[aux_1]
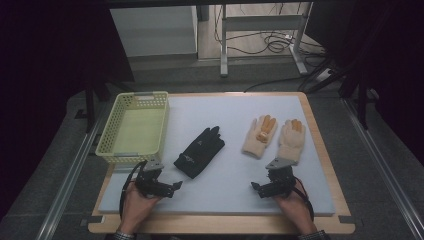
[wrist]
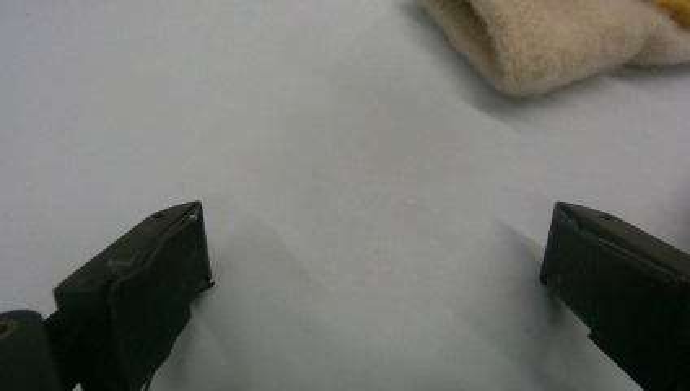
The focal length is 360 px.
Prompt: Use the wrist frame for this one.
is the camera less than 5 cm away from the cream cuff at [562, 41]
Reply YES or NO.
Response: NO

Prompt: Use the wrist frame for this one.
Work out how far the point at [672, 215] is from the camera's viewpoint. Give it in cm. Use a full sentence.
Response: The camera is separated from the point at [672, 215] by 11.0 cm.

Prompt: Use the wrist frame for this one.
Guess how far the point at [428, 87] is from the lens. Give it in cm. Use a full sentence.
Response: In camera coordinates, the point at [428, 87] has a depth of 13.2 cm.

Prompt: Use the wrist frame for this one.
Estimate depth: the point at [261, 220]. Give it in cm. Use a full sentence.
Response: The estimated depth of the point at [261, 220] from the camera is 10.9 cm.

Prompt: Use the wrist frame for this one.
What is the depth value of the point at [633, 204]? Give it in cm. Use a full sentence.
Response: The range from the camera to the point at [633, 204] is 11.2 cm.

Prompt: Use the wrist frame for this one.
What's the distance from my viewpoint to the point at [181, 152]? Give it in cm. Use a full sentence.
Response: The photo places the point at [181, 152] at a depth of 12.0 cm.

